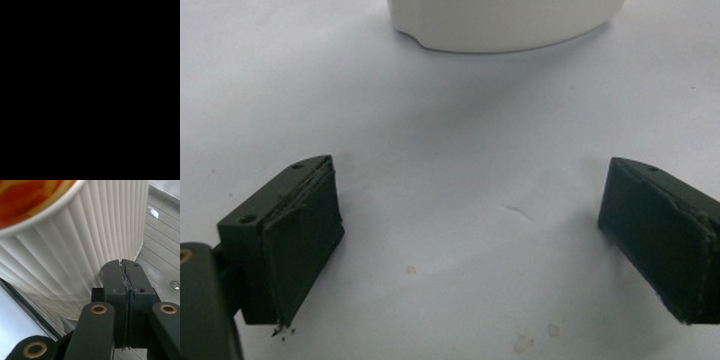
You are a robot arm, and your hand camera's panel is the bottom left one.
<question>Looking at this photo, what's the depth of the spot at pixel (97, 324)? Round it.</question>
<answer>6 centimetres.</answer>
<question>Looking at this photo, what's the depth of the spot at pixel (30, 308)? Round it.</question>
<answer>16 centimetres.</answer>
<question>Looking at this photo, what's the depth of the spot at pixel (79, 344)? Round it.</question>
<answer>6 centimetres.</answer>
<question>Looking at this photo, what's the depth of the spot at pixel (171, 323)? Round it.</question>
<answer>6 centimetres.</answer>
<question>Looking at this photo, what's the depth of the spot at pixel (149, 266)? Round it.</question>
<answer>16 centimetres.</answer>
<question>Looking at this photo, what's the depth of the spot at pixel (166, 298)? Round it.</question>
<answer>15 centimetres.</answer>
